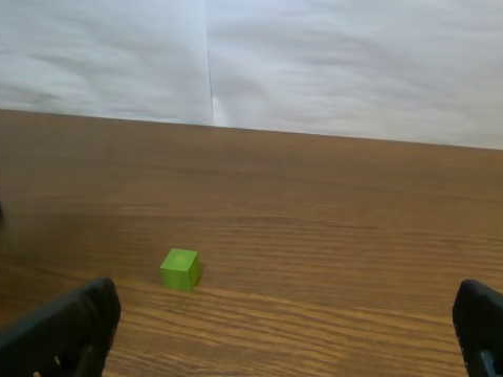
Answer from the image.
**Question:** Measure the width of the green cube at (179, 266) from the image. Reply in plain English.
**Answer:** Edge to edge, the green cube at (179, 266) spans 3.7 centimeters.

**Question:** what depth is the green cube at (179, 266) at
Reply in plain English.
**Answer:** The green cube at (179, 266) sits 30.6 centimeters from the camera.

